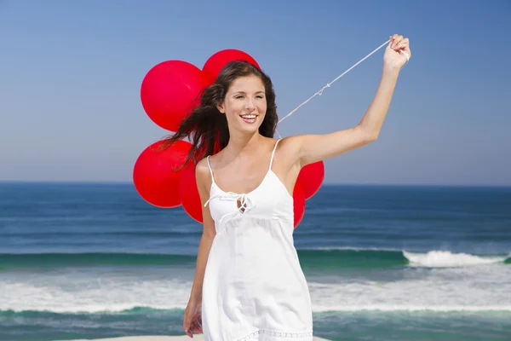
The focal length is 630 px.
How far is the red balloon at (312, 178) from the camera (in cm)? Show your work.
Edges: (310, 163), (310, 197)
True size: about 17.3 cm
Apparent size = 197 - 163 = 34 px
Distance = focal length * true size / apparent size = 630 * 17.3 / 34 = 320.6 cm
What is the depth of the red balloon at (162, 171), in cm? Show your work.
Edges: (162, 140), (162, 207)
True size: about 34.1 cm
Apparent size = 207 - 140 = 67 px
Distance = focal length * true size / apparent size = 630 * 34.1 / 67 = 320.6 cm
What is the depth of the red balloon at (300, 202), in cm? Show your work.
Edges: (296, 182), (297, 225)
True size: about 20.9 cm
Apparent size = sqrt((297 - 296)^2 + (225 - 182)^2) = 43 px
Distance = focal length * true size / apparent size = 630 * 20.9 / 43 = 306.2 cm
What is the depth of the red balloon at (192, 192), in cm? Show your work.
Edges: (190, 161), (200, 222)
True size: about 29.5 cm
Apparent size = sqrt((200 - 190)^2 + (222 - 161)^2) = 62 px
Distance = focal length * true size / apparent size = 630 * 29.5 / 62 = 299.8 cm
